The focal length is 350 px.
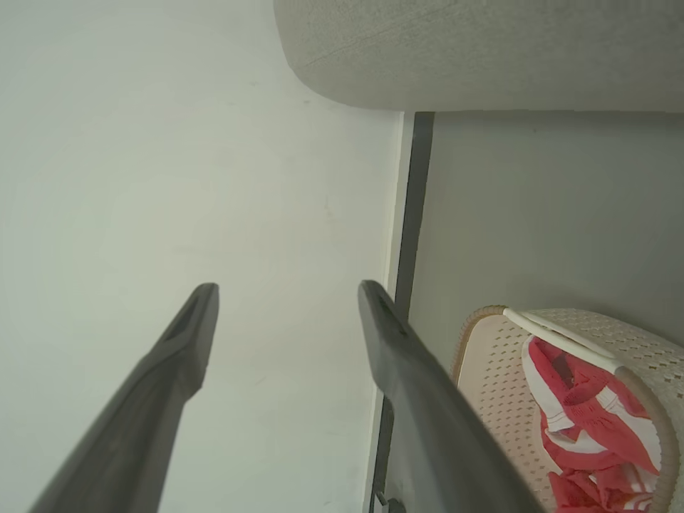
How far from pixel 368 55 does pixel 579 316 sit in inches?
13.67

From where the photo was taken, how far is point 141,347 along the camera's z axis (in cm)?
59.7

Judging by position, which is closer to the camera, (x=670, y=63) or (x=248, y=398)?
(x=670, y=63)

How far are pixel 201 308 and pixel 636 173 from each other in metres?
0.47

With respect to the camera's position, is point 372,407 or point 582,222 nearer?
point 582,222

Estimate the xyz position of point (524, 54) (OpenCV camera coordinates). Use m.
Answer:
(0.092, -0.103, 0.194)

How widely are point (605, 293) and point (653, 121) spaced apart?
18.8cm

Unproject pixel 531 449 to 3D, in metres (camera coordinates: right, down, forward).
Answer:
(0.280, 0.284, 0.520)

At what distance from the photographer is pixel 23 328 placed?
1.671ft

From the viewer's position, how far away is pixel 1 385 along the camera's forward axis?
51.4 cm

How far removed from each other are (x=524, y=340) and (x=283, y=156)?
0.46 metres

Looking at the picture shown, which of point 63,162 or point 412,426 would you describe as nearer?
point 412,426

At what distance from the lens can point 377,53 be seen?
27.3cm

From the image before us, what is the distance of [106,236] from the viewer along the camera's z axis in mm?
523

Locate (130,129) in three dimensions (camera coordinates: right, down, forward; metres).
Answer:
(-0.313, -0.190, 0.497)

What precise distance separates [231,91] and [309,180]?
185 mm

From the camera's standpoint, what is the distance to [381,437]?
2.910 ft

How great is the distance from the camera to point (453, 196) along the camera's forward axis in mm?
651

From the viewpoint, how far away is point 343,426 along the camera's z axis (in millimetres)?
846

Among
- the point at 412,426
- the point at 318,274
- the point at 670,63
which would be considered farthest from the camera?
the point at 318,274

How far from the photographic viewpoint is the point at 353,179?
660mm

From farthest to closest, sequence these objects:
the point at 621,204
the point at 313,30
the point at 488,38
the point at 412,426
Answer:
the point at 621,204
the point at 313,30
the point at 488,38
the point at 412,426

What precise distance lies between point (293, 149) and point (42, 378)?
600 mm
